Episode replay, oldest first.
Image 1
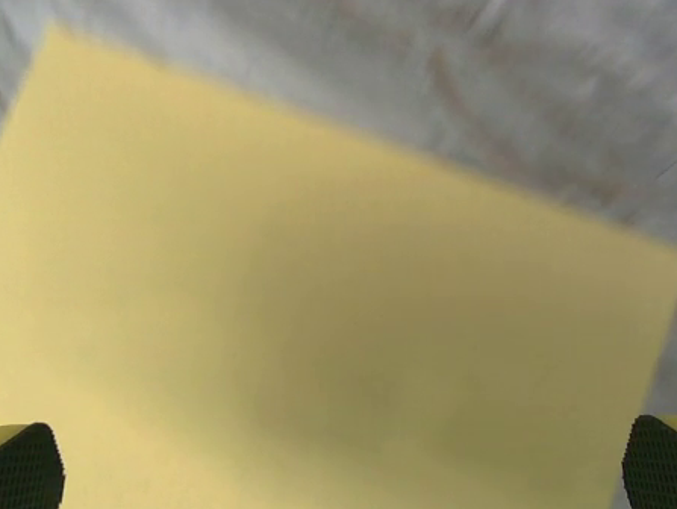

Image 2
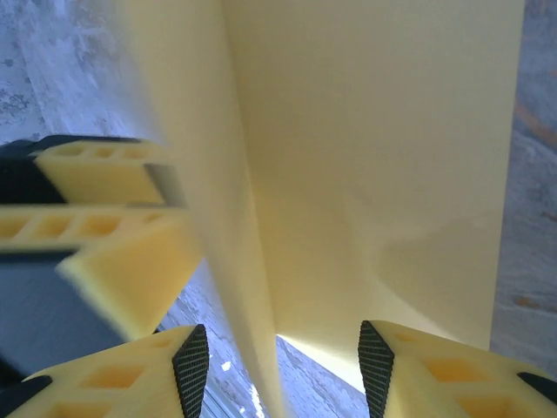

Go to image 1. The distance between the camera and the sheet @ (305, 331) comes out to 0.16 m.
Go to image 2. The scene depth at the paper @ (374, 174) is 0.10 m.
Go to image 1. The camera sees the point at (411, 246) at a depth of 0.16 m.
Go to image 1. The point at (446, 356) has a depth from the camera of 0.15 m.
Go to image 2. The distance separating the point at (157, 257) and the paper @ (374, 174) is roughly 0.07 m.
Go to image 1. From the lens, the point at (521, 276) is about 0.15 m away.
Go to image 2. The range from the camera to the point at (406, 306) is 0.10 m.
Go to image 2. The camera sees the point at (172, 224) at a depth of 0.10 m.
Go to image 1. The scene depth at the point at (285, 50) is 0.16 m.
